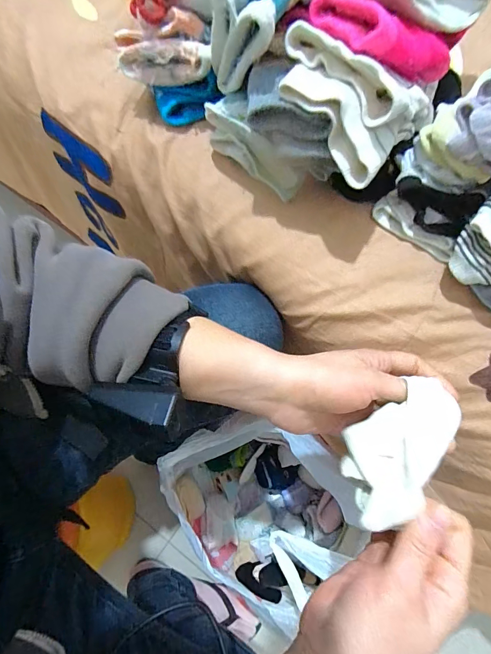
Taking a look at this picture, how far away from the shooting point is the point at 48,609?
1.061 feet

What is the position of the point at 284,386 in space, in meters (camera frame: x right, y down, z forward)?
(0.027, 0.043, 0.247)

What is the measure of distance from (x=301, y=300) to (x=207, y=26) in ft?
0.79

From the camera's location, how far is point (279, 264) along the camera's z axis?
12.72 inches

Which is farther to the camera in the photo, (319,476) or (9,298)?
(319,476)

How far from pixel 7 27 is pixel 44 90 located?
74 millimetres

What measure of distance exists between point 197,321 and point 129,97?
0.25m

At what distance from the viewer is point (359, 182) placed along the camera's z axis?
0.842 ft

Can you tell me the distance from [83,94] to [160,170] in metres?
0.12

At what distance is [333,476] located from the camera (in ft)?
1.49

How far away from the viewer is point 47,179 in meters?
0.50

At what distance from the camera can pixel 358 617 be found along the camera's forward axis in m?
0.18

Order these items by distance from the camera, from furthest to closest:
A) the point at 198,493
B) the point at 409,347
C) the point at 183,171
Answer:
1. the point at 198,493
2. the point at 183,171
3. the point at 409,347

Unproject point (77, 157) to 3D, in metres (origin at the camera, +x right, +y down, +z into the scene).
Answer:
(-0.189, -0.188, 0.402)

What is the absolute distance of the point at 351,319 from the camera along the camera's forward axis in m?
0.31

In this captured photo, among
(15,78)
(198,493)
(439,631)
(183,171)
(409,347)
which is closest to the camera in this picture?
(439,631)

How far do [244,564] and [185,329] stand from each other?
0.51 metres

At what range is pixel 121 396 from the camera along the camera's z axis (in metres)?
0.25

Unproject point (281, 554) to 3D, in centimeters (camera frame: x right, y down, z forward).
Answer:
(4.6, 28.9, 42.7)

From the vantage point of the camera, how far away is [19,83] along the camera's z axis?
1.280 ft

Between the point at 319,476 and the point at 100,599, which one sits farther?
the point at 319,476

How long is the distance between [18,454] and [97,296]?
19.0cm

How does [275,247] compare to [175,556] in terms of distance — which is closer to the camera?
[275,247]
